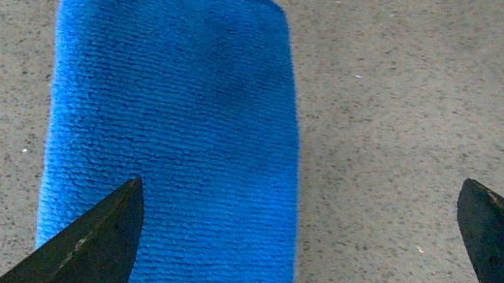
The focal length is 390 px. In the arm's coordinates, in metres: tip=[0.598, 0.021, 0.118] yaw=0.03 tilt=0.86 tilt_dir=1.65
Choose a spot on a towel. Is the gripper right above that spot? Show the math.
Towel: at (174, 78)
Spot straight below the gripper: (286, 216)
Gap right in the picture ≈ -0.047 m
Gap up in the picture ≈ 0.052 m
Picture right, in the arm's axes = (cos(yaw), sin(yaw)) = (cos(0.03), sin(0.03)) = (1.000, 0.030)
Picture up, in the arm's axes = (-sin(yaw), cos(yaw)) = (-0.030, 1.000)
Move = gap right · picture right + gap up · picture up = -0.047 · (1.000, 0.030) + 0.052 · (-0.030, 1.000) = (-0.049, 0.051) m
Goal = tip + move = (0.598, 0.021) + (-0.049, 0.051) = (0.549, 0.072) m
Distance to move = √((-0.049)² + 0.051²) = 0.071 m
Lined up (within 0.02 m)? 0.071 ≥ 0.02, so no
